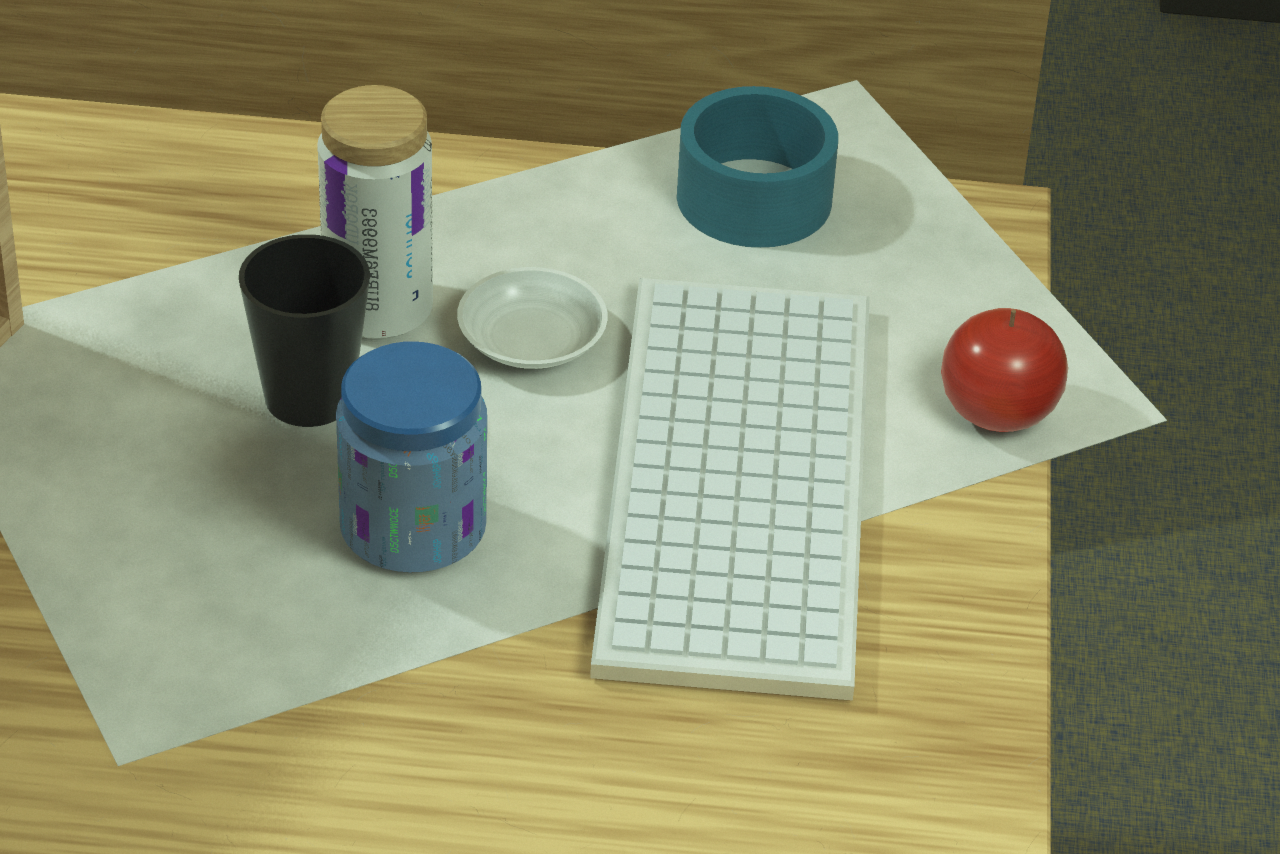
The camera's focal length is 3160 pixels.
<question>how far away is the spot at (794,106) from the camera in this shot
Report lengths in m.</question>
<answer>1.85 m</answer>
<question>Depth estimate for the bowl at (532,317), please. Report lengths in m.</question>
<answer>1.76 m</answer>
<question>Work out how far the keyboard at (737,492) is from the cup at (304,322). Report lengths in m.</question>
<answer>0.24 m</answer>
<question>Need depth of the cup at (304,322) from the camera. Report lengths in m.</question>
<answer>1.63 m</answer>
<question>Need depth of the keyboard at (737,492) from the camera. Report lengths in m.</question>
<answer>1.65 m</answer>
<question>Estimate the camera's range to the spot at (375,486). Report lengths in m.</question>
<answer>1.57 m</answer>
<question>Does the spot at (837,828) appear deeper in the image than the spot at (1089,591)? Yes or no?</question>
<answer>No</answer>
